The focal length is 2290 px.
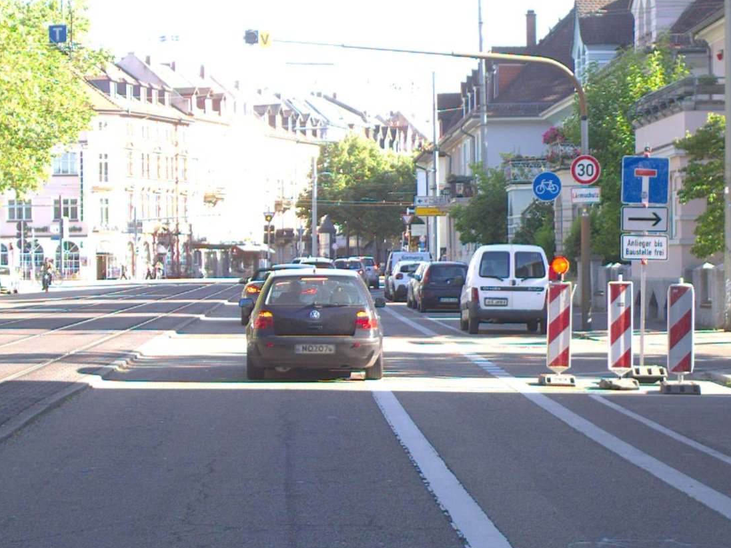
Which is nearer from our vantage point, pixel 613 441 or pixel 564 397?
pixel 613 441

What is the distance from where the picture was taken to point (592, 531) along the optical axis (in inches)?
511

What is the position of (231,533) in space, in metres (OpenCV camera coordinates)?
(-0.75, 1.44, 12.74)

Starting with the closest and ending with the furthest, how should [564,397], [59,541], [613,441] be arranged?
[59,541]
[613,441]
[564,397]

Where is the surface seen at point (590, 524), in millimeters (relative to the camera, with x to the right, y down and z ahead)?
(1317, 1458, 13408)

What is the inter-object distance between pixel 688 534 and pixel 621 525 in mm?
527

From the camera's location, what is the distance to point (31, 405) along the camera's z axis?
72.0 feet

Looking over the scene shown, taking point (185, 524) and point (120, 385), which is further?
point (120, 385)

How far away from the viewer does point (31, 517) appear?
1346 centimetres

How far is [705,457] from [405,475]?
10.2ft

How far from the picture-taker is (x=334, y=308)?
89.9 feet

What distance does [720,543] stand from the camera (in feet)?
41.4

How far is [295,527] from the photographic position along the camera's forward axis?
1307 cm

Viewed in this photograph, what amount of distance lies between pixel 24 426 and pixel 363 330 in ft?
28.1

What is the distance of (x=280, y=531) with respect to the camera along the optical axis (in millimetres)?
12848

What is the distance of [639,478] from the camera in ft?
53.9

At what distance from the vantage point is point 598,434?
20.6 m

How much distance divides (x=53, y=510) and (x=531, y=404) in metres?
11.1

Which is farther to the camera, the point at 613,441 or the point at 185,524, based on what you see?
the point at 613,441

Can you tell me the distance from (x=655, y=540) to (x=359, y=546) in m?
1.70

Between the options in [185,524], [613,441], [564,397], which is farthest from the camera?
[564,397]

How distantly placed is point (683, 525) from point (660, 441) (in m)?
6.36

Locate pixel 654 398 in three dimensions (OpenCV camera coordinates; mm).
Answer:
(3249, 1390, 25729)
